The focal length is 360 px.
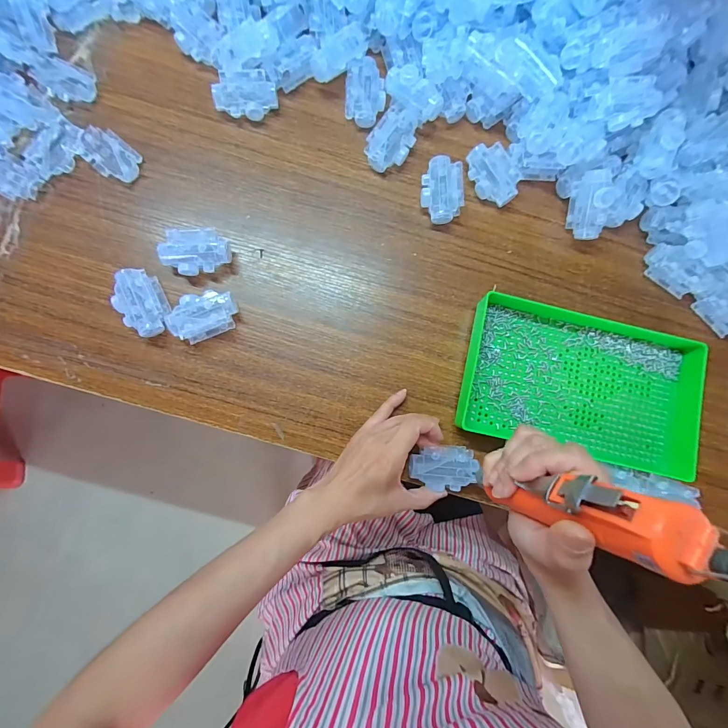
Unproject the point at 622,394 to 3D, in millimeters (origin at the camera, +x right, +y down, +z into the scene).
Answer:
(285, 34, 392)

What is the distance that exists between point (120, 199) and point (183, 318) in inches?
6.42

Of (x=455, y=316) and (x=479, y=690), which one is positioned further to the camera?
(x=455, y=316)

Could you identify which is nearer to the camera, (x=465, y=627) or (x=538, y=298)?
(x=465, y=627)

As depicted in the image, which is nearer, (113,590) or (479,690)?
(479,690)

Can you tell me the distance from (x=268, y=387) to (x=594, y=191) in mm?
409

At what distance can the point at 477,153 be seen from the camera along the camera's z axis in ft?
1.33

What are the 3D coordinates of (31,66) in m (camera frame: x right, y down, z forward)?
(-0.365, -0.326, 0.391)

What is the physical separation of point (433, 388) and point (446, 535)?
22.1 cm

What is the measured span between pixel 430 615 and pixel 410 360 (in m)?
0.25

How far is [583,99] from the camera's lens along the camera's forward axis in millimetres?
393

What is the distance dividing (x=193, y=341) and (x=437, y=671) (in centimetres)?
36.7

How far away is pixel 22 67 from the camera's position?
1.275 ft

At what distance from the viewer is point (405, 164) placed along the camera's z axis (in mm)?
424

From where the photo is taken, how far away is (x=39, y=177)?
384 mm

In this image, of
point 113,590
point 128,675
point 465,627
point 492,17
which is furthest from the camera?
point 113,590

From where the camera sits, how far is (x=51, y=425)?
37.90 inches

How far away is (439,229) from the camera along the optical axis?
1.367ft

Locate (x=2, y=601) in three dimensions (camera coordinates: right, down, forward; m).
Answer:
(-0.962, 0.632, 0.946)

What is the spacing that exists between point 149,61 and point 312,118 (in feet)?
0.65

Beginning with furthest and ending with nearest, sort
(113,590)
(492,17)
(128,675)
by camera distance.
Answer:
(113,590), (492,17), (128,675)

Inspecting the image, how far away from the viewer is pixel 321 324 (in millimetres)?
397

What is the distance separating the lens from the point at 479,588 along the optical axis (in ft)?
1.45
